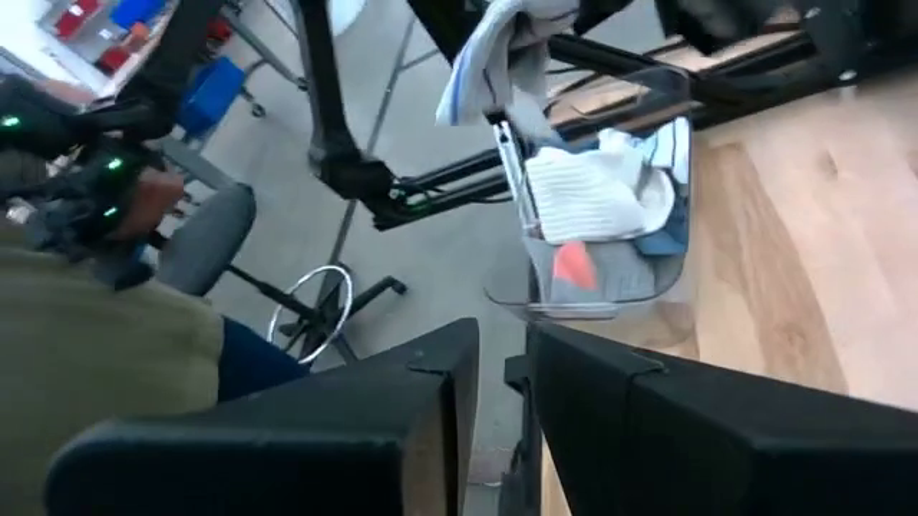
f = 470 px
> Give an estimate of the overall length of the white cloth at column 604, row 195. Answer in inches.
5 inches, roughly.
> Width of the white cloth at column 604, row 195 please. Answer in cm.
Around 8 centimeters, I'd say.
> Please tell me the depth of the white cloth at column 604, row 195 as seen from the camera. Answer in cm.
I'd estimate 41 centimeters.
